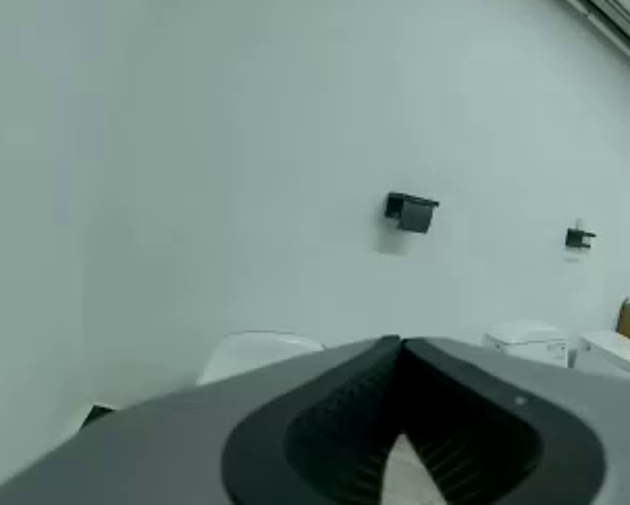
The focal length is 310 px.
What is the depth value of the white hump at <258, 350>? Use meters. 0.909
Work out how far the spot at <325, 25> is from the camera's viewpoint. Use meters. 0.996
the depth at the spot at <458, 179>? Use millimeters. 1204
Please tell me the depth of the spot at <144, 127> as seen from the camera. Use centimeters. 100.0
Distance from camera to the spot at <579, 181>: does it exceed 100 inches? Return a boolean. False
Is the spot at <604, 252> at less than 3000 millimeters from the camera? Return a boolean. True
